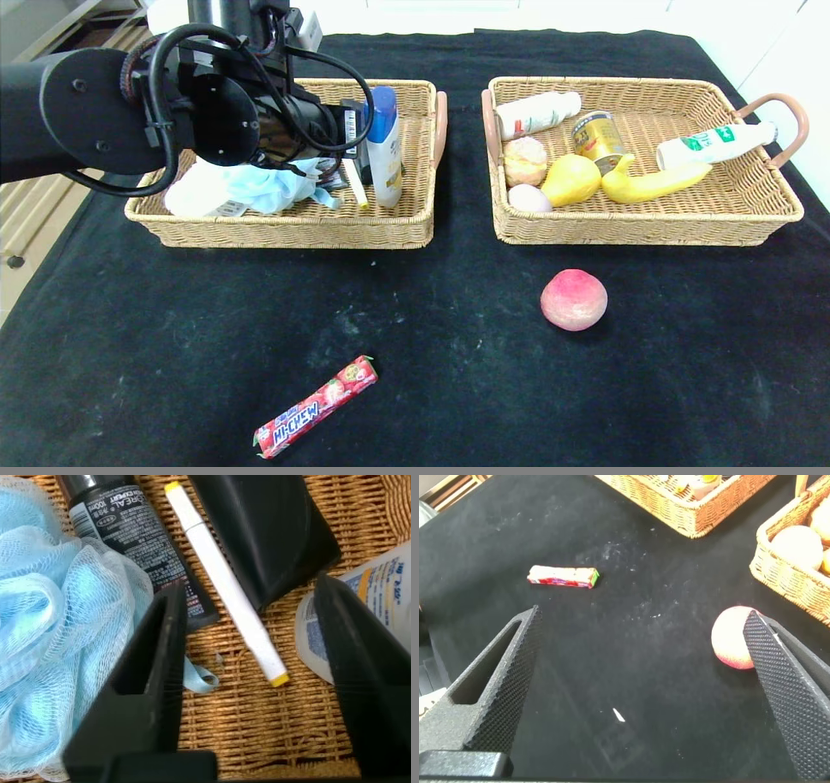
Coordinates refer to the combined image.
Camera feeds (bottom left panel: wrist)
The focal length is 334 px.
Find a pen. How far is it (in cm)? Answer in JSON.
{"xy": [225, 584], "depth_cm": 22.4}
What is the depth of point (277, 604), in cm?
23.0
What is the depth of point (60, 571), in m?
0.138
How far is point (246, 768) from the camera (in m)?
0.214
